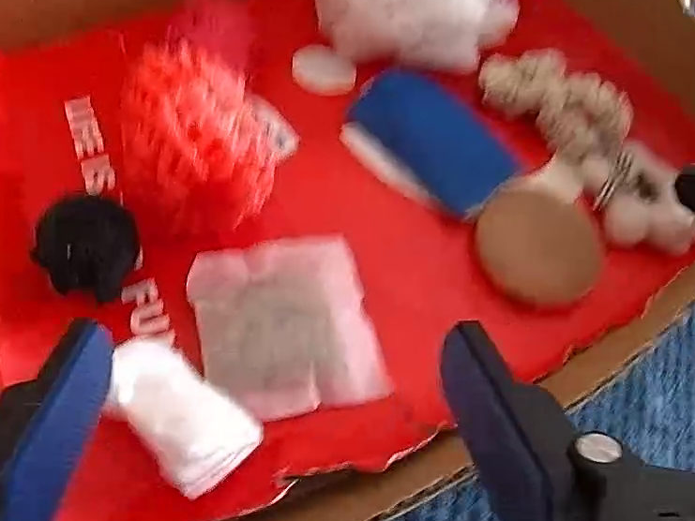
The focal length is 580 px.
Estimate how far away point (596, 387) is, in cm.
13.9
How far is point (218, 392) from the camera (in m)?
0.17
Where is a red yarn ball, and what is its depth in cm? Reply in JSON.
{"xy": [196, 151], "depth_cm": 17.1}
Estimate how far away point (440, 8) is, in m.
0.25
